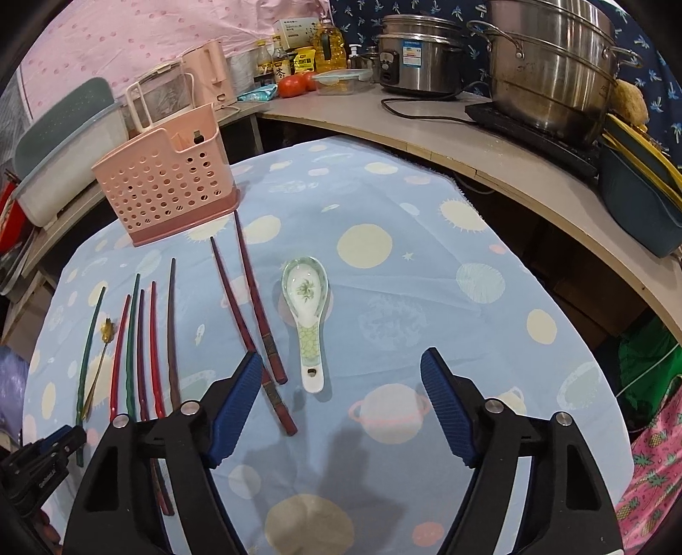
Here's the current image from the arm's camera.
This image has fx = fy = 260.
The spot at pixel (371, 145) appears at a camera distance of 42.4 centimeters.
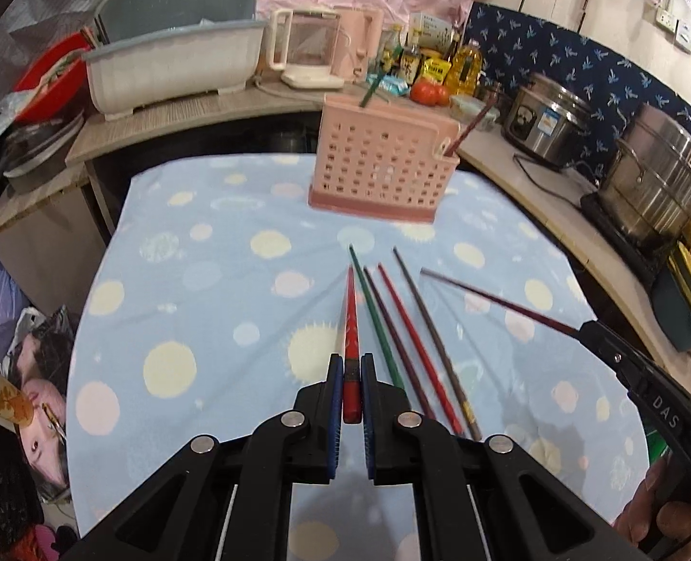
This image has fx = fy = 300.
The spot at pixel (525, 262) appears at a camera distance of 39.9 centimeters.
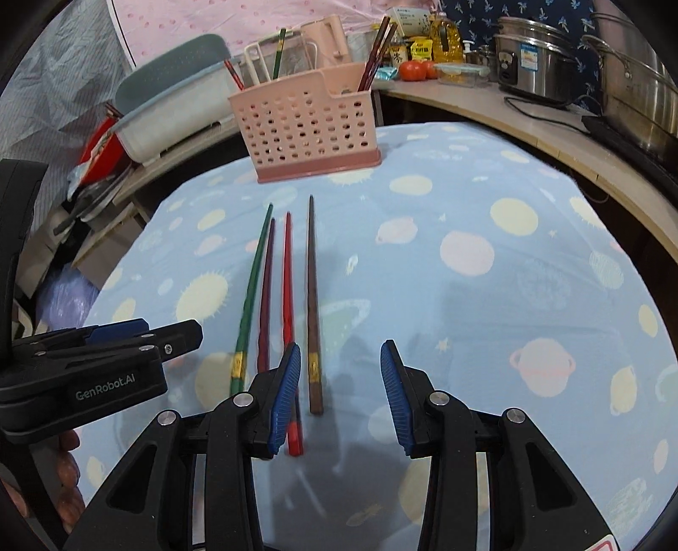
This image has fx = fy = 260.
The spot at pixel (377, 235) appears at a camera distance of 23.2 centimeters.
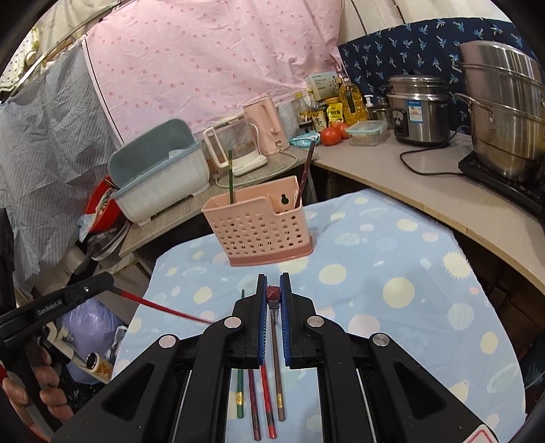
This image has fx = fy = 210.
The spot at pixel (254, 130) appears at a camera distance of 80.6 centimeters.
